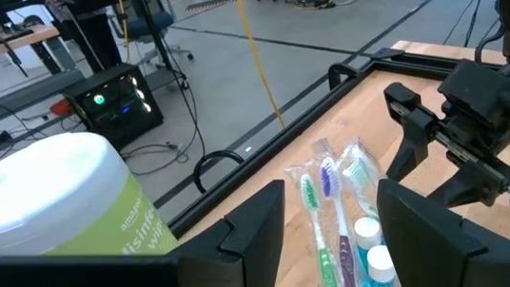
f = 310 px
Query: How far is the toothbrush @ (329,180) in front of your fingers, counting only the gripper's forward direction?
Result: 4.6 inches forward.
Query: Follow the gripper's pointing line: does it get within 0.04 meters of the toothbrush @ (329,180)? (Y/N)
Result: N
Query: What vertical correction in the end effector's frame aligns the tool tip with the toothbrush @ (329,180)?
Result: 2.3 inches down.
